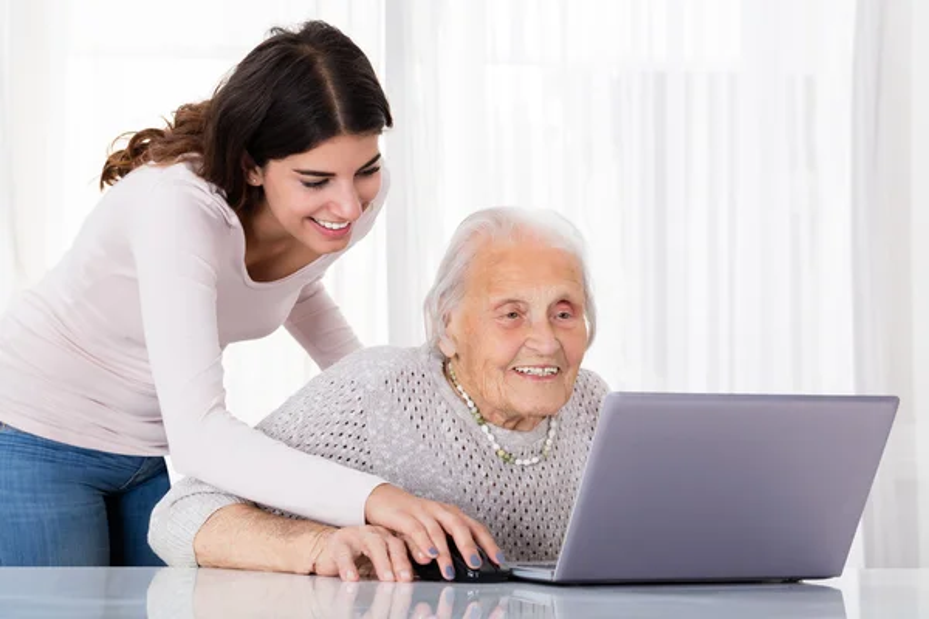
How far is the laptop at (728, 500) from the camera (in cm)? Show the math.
Endpoints: (513, 572), (897, 398)
True span: about 36.3 cm
Apparent span = sqrt((897 - 513)^2 + (572 - 398)^2) = 422 px
Focal length: about 2160 px
Depth = focal length * true span / apparent span = 2160 * 36.3 / 422 = 185.8 cm
